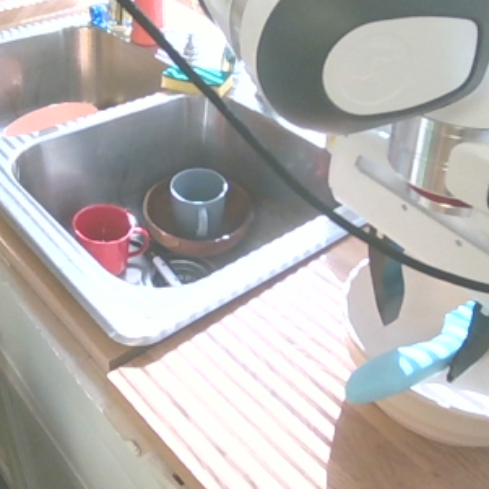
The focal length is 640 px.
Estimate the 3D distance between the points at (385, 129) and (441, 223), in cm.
7.0
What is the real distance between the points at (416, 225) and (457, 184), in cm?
7.8
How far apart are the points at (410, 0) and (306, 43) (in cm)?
4.4
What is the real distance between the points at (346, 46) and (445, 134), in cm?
10.2
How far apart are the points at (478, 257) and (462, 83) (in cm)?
13.7
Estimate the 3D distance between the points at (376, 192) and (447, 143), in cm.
10.8
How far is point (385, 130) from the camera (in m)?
0.416
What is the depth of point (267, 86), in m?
0.295
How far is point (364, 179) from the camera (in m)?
0.450
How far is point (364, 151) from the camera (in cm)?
44.3
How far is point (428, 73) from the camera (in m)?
0.281
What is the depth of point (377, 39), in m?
0.269
